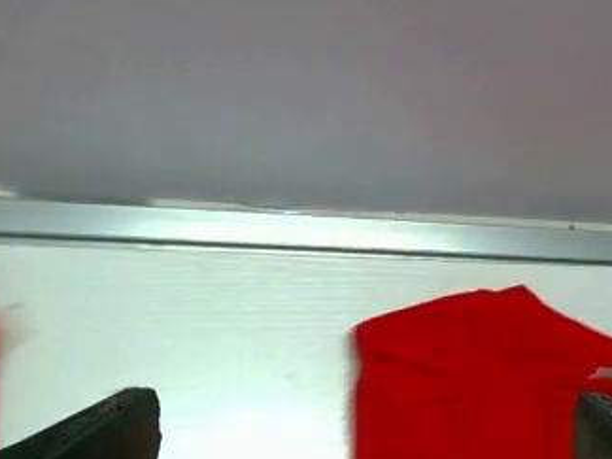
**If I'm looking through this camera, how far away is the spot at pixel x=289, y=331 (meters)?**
Somewhere near 0.432 m.

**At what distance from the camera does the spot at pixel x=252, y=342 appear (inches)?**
16.8 in from the camera.

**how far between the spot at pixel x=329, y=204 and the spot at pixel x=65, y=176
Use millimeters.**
I get 155 mm.

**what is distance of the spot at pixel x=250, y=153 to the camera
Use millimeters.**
Estimated at 418 mm.

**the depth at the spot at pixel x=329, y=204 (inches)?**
Estimated at 18.6 in.

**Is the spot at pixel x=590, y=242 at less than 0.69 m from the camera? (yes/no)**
yes

